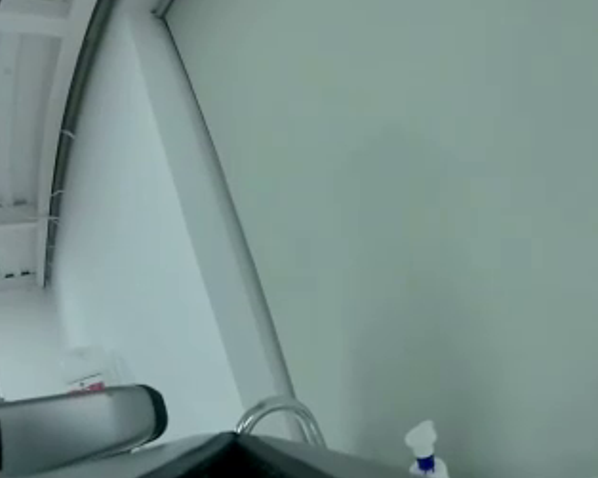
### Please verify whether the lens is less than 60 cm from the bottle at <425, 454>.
Yep

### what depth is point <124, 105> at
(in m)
0.895 m

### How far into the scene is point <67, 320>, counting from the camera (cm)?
211.3 cm

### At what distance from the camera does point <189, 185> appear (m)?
0.730 m

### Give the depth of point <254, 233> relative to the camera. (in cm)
73.5 cm

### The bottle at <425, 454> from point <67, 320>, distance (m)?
3.015 m

